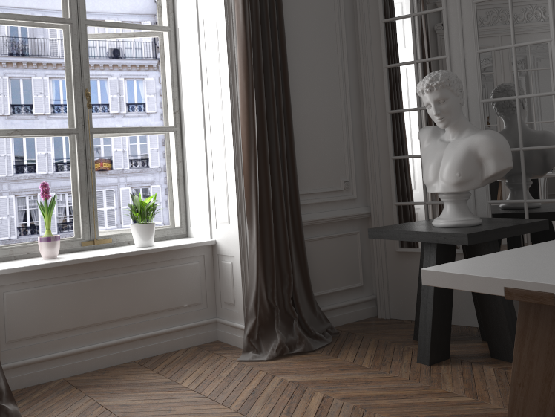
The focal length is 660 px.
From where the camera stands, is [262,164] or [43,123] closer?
[262,164]

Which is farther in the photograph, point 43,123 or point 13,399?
point 43,123

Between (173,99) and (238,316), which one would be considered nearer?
(238,316)

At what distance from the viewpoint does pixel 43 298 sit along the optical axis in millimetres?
3946

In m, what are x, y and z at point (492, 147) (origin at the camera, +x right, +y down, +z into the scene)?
(1.21, -0.34, 3.65)

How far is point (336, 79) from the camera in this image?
4.79m

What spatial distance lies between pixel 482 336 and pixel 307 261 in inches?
47.3

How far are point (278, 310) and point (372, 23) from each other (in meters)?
2.18

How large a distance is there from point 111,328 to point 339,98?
7.34 feet

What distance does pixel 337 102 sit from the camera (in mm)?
4803

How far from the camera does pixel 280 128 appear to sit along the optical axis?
14.2 ft

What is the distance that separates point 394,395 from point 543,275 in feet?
4.56

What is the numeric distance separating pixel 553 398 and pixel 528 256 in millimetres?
587

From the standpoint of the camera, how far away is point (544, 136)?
4062 mm

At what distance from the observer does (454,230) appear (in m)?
3.60

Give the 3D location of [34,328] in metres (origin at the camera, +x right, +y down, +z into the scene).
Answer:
(-1.41, 0.69, 3.92)

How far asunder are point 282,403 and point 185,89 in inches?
93.5

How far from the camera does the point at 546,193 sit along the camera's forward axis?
4.10 metres

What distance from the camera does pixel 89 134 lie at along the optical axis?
4.37 m

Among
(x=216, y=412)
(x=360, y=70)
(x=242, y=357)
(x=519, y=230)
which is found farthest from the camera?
(x=360, y=70)

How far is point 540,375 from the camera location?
2.19m

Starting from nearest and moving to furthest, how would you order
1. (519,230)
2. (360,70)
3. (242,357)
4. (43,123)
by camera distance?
(519,230) → (242,357) → (360,70) → (43,123)

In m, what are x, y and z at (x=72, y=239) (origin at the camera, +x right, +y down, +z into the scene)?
(-1.34, 0.20, 4.35)
